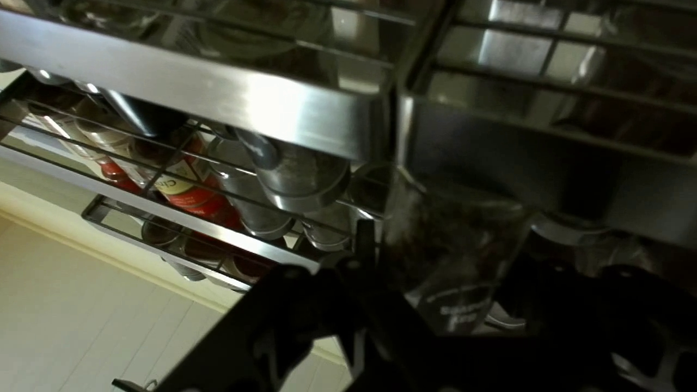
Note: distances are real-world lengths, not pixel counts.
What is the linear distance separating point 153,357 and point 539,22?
5.088 feet

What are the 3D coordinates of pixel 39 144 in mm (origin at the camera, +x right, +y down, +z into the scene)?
(-223, -38, 286)

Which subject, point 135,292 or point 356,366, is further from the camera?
point 135,292

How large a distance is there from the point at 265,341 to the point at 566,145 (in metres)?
0.077

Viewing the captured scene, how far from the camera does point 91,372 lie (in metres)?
1.307

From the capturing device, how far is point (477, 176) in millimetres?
95

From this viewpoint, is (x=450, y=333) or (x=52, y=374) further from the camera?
(x=52, y=374)

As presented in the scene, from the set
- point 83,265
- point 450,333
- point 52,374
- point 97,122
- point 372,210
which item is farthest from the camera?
point 83,265

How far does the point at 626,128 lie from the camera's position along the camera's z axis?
84 mm

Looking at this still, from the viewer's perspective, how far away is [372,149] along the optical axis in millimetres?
103

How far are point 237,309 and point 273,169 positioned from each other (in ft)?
0.238

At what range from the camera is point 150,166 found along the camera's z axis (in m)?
0.250

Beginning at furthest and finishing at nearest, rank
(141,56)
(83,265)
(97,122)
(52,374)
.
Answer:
(83,265), (52,374), (97,122), (141,56)

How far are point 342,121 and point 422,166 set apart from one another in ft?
0.074

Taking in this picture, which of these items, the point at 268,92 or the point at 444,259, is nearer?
the point at 268,92

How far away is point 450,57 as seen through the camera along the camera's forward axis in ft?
0.328

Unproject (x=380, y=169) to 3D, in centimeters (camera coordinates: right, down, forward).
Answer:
(1.8, -1.7, 23.9)

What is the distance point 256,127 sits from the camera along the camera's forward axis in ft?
0.379

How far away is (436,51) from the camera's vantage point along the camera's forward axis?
0.099 meters

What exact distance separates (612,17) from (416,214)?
7.4 cm

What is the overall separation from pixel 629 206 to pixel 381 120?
56 millimetres

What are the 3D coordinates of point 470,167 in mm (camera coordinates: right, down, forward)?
(28, -7, 93)

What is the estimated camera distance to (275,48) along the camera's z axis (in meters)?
0.113
